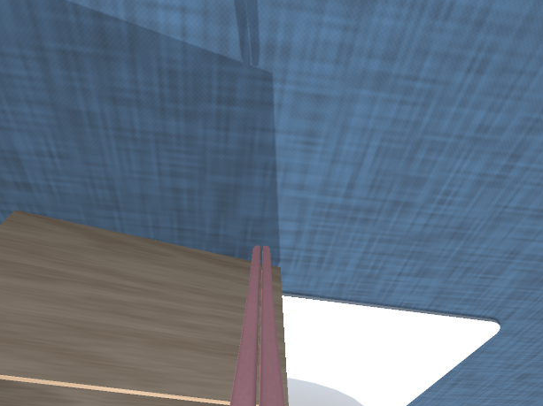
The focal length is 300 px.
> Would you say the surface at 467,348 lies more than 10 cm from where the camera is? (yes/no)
yes
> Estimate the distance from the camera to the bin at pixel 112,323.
10.5 cm
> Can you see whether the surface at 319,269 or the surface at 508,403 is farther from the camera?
the surface at 508,403
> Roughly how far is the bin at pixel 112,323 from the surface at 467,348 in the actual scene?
22.0 cm
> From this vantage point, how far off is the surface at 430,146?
11.5 cm
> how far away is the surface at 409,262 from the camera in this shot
15.4 cm
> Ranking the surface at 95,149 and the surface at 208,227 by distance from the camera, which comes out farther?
the surface at 208,227
